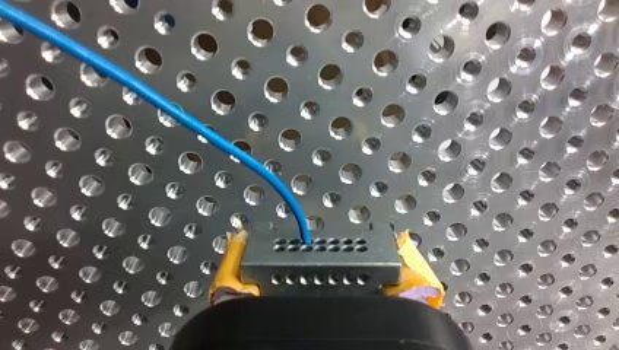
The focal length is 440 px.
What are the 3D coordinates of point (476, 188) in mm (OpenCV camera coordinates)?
(69, 1, 185)

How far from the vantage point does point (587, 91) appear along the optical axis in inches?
6.60

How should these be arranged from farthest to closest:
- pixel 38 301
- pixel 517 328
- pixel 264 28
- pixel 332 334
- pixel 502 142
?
pixel 517 328 > pixel 38 301 > pixel 502 142 > pixel 264 28 > pixel 332 334

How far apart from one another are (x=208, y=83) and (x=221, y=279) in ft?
0.248

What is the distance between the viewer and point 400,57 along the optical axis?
0.157 metres

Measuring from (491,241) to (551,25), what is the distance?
0.092 m

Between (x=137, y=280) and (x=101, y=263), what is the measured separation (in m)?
0.017

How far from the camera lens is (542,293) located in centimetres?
21.5

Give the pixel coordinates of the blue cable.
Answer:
(184, 117)

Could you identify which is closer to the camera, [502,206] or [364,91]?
[364,91]

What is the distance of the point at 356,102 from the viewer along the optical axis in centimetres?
16.5

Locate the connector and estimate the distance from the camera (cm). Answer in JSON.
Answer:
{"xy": [321, 255], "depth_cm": 11.4}

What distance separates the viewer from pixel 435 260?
20.2 centimetres

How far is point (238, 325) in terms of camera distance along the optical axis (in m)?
0.078

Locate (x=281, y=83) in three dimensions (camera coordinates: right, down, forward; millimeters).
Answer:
(-11, -39, 166)

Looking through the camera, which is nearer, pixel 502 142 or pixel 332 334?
pixel 332 334

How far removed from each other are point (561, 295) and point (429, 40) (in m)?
0.147

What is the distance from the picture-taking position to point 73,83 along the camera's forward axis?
0.155 m

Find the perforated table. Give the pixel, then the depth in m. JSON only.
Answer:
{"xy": [473, 146], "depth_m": 0.176}

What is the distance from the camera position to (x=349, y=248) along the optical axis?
11.8 cm
